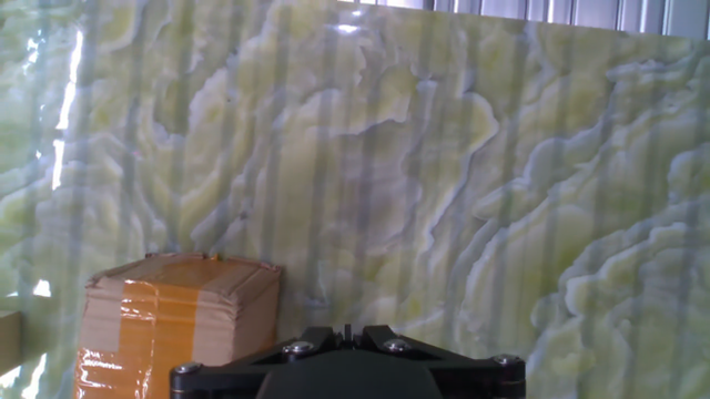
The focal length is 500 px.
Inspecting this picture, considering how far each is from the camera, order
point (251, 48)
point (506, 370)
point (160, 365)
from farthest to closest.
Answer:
point (251, 48) → point (160, 365) → point (506, 370)

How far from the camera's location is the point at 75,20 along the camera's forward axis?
409mm

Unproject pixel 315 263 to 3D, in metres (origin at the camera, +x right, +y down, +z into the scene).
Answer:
(-0.036, 0.057, 0.417)

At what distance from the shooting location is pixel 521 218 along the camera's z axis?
16.50 inches

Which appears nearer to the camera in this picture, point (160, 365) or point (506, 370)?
point (506, 370)

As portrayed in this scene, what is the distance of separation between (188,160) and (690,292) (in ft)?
1.42

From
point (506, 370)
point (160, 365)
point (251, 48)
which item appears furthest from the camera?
point (251, 48)

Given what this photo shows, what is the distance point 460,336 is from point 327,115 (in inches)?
8.48

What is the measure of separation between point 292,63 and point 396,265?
0.618ft

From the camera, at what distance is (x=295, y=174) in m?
0.41

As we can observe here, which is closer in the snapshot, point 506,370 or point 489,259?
point 506,370

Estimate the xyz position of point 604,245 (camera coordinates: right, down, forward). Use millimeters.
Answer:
(205, 42, 421)

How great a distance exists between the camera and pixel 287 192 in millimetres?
416

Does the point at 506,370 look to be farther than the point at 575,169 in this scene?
No

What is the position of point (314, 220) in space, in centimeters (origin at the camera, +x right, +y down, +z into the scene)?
(-3.7, 2.1, 41.6)

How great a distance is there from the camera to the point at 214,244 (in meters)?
0.42

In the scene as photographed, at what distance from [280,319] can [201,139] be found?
0.16m

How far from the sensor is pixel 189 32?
0.41 meters

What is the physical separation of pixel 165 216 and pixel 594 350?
1.227 feet

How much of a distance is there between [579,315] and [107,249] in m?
0.40

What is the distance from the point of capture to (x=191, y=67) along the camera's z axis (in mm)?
412

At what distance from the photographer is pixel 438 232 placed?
1.372 feet

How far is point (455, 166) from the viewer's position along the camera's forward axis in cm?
41.7
